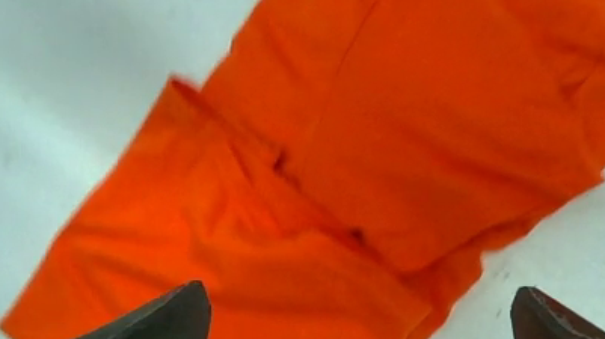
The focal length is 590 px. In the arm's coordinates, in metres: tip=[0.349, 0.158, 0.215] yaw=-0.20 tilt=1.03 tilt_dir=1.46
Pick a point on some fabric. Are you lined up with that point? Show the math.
Fabric: at (429, 86)
Spot straight below the gripper: (421, 310)
Error right in the image ≈ 0.004 m
Error up in the image ≈ 0.130 m
Image right, in the arm's axes = (cos(yaw), sin(yaw)) = (cos(-0.20), sin(-0.20)) = (0.980, -0.199)
Image up, in the arm's axes = (-sin(yaw), cos(yaw)) = (0.199, 0.980)
Move = error right · image right + error up · image up = 0.004 · (0.980, -0.199) + 0.130 · (0.199, 0.980) = (0.030, 0.127) m
Target = tip + move = (0.349, 0.158) + (0.030, 0.127) = (0.379, 0.285) m
Distance to move = √(0.030² + 0.127²) = 0.130 m
Lined up (within 0.02 m)? 0.130 ≥ 0.02, so no
